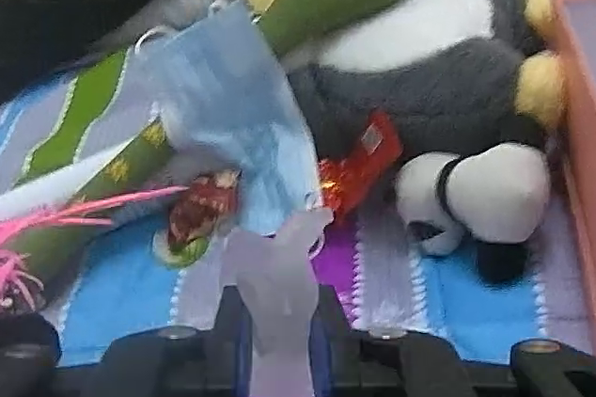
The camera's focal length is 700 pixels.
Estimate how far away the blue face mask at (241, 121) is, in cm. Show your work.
True size ≈ 8.3 cm
Endpoints: (187, 148), (293, 97)
Size in pixels = √((293 − 187)² + (148 − 97)²) = 118 px
Distance = focal length × true size ÷ size in pixels = 700 × 8.3 ÷ 118 = 49.2 cm
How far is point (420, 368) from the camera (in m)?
0.088
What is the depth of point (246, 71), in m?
0.478
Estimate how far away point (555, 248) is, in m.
0.400
